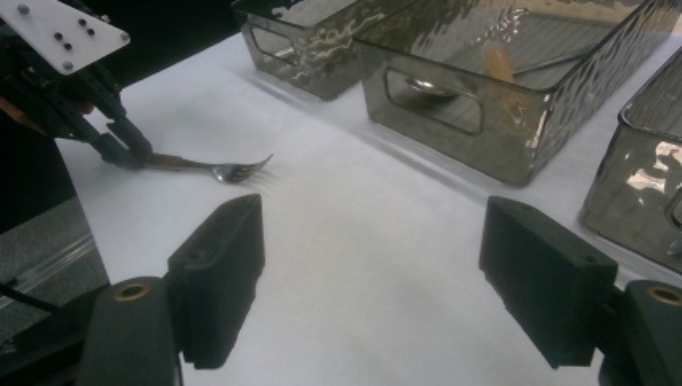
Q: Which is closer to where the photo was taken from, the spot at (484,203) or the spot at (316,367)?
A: The spot at (316,367).
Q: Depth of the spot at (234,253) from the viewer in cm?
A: 7.6 cm.
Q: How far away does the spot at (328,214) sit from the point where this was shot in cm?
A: 25.4 cm.
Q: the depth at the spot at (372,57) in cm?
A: 26.3 cm.
